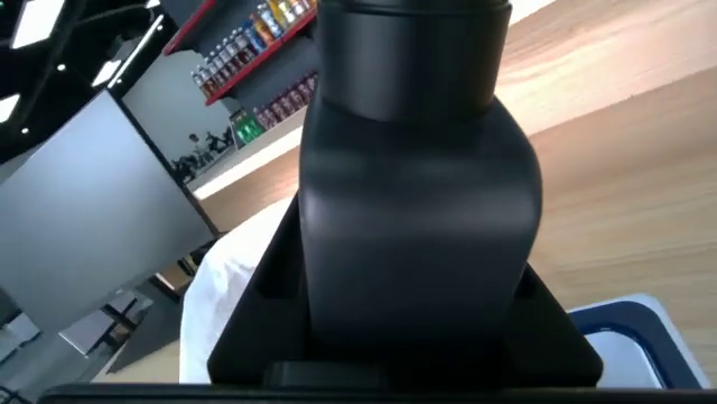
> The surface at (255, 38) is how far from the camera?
2180 mm
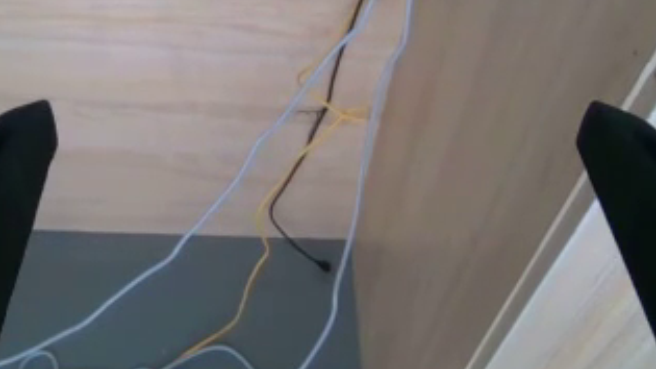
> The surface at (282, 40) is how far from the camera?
983 mm
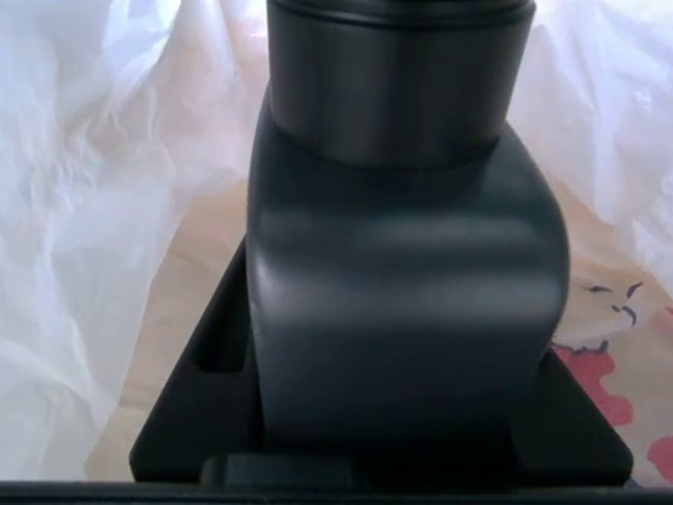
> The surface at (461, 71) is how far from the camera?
56 mm
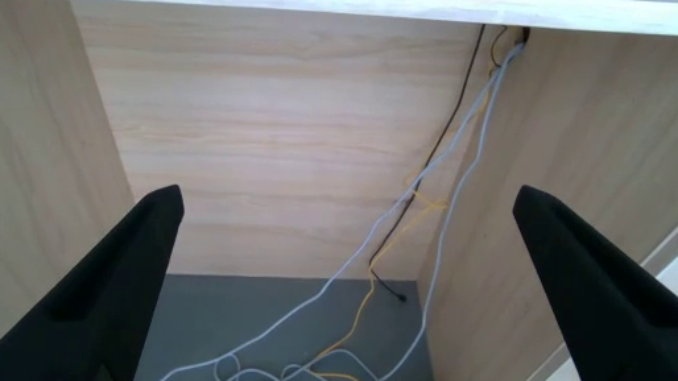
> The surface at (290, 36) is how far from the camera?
824 mm
